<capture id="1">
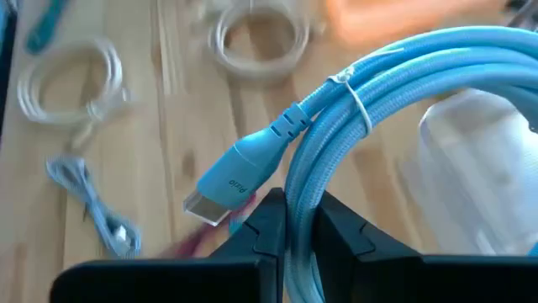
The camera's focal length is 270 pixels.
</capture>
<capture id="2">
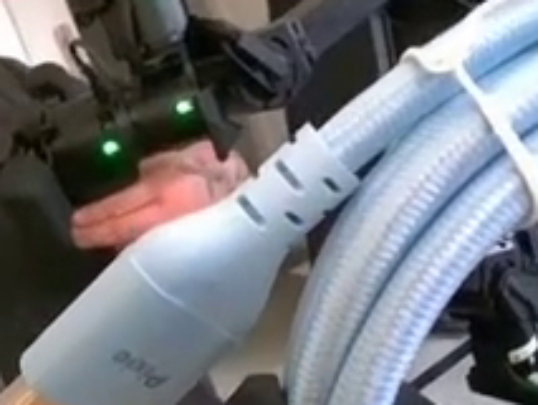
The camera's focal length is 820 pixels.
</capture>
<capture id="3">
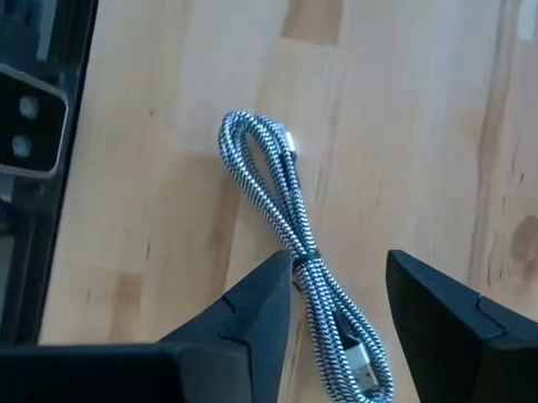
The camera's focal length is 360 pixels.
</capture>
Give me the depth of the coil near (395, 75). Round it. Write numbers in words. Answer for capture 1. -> Four inches
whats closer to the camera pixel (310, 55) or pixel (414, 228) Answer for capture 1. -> Pixel (414, 228)
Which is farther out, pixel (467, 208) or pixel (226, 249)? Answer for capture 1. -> Pixel (467, 208)
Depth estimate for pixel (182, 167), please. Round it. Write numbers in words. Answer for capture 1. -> Thirteen inches
